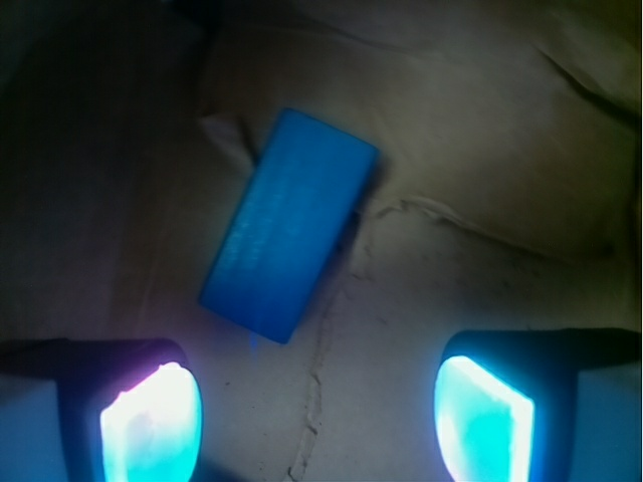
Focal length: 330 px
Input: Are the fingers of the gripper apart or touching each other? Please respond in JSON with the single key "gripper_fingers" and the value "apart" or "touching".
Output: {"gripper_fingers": "apart"}
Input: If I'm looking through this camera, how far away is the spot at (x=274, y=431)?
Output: approx. 0.113 m
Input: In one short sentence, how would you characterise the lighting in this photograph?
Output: The lighting is dim and uneven, with overexposed glare at the two lower corners.
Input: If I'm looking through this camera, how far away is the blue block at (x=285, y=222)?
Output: approx. 0.098 m
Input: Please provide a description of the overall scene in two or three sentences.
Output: A blue rectangular block lies at an angle on a creased, brownish-grey surface that resembles paper or cardboard. Two gripper fingers with brightly glowing tips enter the view at the lower left and lower right corners. The surroundings are dim, particularly towards the upper left.
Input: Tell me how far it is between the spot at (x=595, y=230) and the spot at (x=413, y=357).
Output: approx. 0.076 m
